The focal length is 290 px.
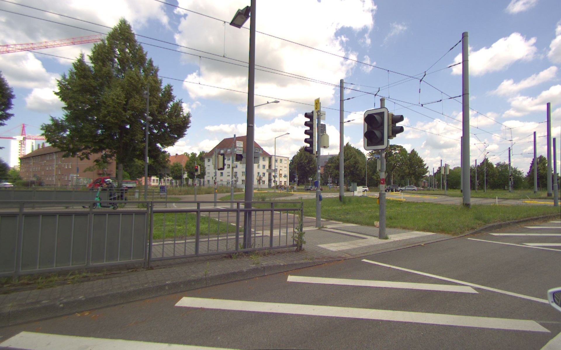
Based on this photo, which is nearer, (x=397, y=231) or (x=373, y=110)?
(x=373, y=110)

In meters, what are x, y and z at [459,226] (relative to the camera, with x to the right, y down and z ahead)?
(5.02, 1.36, 8.17)

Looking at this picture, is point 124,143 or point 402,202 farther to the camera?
point 124,143

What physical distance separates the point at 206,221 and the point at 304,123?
461 cm

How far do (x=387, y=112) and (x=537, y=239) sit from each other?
478 centimetres

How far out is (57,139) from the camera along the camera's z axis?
22092mm

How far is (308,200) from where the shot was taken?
66.7ft

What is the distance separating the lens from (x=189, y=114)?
25.9m

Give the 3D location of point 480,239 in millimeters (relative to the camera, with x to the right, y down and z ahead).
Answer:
(4896, 1489, 7135)

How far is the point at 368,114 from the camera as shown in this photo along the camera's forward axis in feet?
23.6

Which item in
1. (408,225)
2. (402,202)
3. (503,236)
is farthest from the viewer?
(402,202)

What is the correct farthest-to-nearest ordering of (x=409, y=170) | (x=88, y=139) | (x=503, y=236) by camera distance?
1. (x=409, y=170)
2. (x=88, y=139)
3. (x=503, y=236)

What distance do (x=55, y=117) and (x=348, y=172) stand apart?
2575 inches

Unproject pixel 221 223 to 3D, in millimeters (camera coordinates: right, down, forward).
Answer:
(-1957, 1432, 9148)

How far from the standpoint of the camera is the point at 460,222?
8.75m

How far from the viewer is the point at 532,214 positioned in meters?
11.0

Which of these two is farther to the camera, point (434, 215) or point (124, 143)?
point (124, 143)

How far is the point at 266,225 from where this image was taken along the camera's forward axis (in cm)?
932

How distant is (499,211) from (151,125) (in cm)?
2644

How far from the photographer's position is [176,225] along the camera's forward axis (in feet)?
29.5

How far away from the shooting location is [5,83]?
825 inches

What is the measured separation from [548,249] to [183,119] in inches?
993

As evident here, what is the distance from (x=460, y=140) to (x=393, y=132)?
9.34 meters
